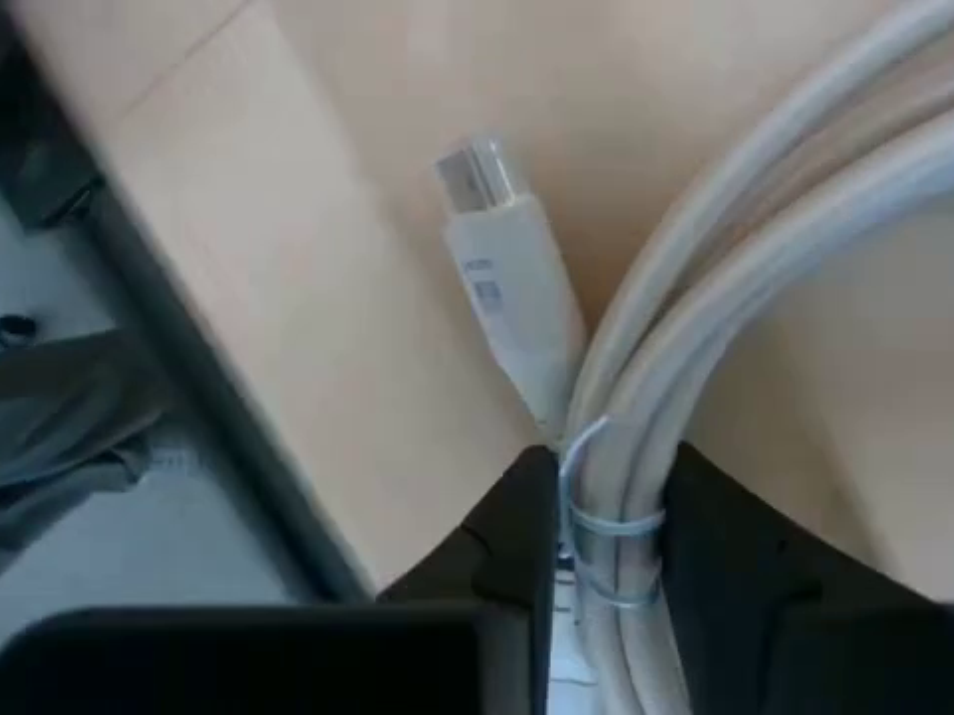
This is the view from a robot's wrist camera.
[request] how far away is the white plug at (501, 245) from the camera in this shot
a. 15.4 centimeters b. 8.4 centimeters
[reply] b
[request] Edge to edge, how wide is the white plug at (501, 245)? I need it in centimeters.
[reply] 1.4 centimeters
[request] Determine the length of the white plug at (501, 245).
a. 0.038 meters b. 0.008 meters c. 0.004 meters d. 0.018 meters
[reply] a
